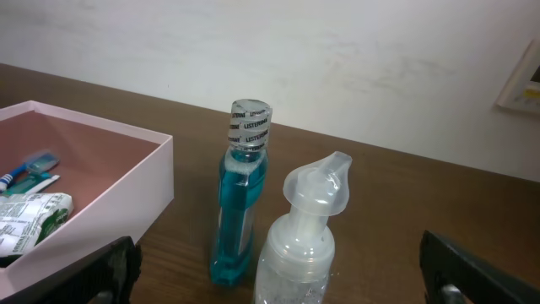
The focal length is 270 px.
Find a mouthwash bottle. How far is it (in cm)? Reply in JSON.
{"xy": [245, 160], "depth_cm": 21.1}
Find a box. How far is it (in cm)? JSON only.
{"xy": [113, 169], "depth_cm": 36.2}
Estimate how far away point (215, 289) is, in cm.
26.0
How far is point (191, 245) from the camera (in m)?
0.300
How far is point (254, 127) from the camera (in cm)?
20.3
